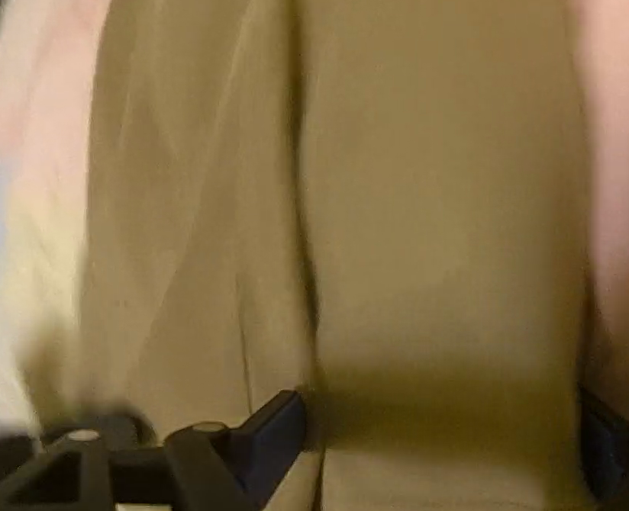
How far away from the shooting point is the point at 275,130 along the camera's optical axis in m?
0.201

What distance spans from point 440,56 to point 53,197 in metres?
0.305

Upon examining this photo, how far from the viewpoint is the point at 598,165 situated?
5.18 inches

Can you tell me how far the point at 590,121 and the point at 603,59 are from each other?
0.020m

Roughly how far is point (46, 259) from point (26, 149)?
12.5 centimetres

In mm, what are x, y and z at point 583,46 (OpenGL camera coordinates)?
(74, 60, -139)

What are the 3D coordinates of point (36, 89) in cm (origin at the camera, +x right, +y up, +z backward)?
(-24.7, 14.0, -43.3)

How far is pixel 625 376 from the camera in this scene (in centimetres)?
11.9

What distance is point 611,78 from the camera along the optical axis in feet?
0.434

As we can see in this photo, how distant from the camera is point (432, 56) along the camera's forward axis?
0.488ft

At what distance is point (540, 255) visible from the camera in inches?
5.01

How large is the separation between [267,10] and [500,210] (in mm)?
123

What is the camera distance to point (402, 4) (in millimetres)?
157

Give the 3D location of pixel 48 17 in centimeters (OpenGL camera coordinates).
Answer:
(-26.1, 21.9, -45.9)

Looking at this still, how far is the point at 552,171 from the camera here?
12.9cm

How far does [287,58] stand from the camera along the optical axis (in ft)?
0.656
